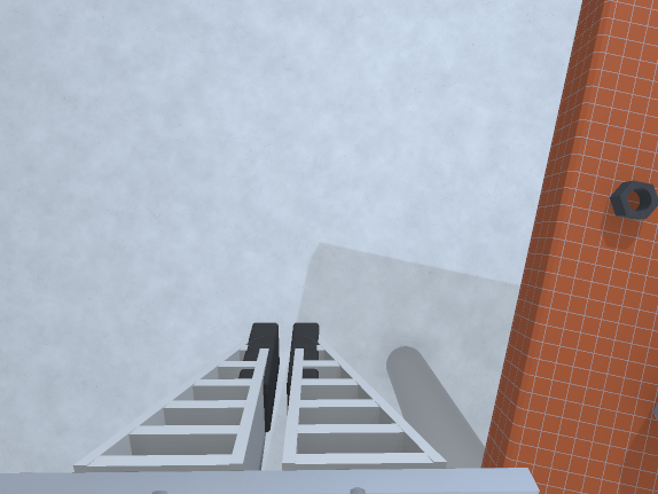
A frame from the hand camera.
How far into the scene is point 194,42, counting from the camera?
1) 1092 mm
2) 1535 mm
Answer: 1) 1092 mm
What depth would a depth sensor at the camera report for point 175,225?
1) 1103 mm
2) 295 mm
3) 570 mm
4) 152 mm
Answer: 1) 1103 mm
hey which is further back, point 133,230 or the nut @ 644,196
1) the nut @ 644,196
2) point 133,230
Answer: 2) point 133,230
Please tell me the depth of point 626,280 as seen from the camera.
1) 672 mm
2) 220 mm
3) 385 mm
Answer: 2) 220 mm
Distance of point 36,361 from the lens?
1) 579 mm
2) 2160 mm
3) 1118 mm
Answer: 3) 1118 mm
Find the distance between point 620,224 and the camera.
1) 142 mm
2) 92 mm
3) 219 mm
Answer: 3) 219 mm
What is the depth value of point 179,285?
1) 4163 mm
2) 2677 mm
3) 1106 mm
4) 1721 mm
Answer: 3) 1106 mm
